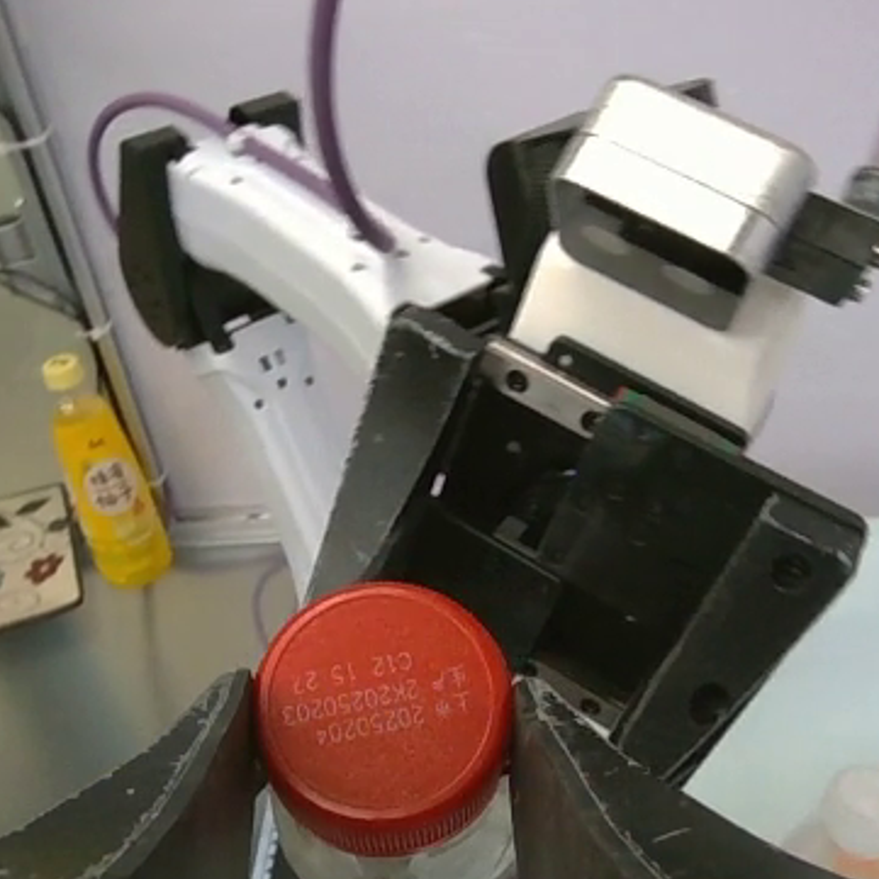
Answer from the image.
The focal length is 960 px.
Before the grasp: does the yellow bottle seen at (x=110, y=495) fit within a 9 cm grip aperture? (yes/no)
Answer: Yes.
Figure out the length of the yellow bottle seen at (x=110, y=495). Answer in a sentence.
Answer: The longest visible dimension of the yellow bottle seen at (x=110, y=495) is 217 mm.
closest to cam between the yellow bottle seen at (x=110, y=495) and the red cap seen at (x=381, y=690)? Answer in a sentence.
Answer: The nearer to the camera, of the yellow bottle seen at (x=110, y=495) and the red cap seen at (x=381, y=690), is the red cap.
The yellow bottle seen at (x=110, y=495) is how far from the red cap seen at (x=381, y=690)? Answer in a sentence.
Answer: The yellow bottle seen at (x=110, y=495) lies at a distance from the red cap seen at (x=381, y=690) of about 730 mm.
